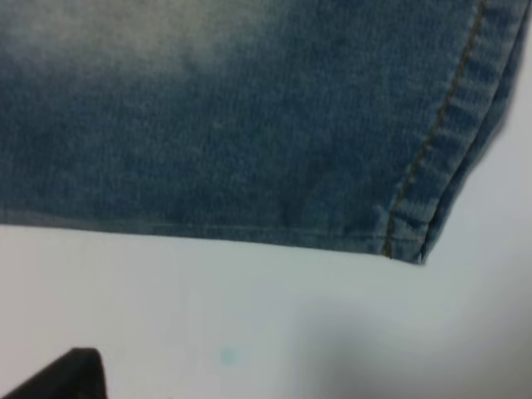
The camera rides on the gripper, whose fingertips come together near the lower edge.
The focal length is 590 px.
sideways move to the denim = left 6 mm
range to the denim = 223 mm
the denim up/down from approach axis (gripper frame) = up 29 mm
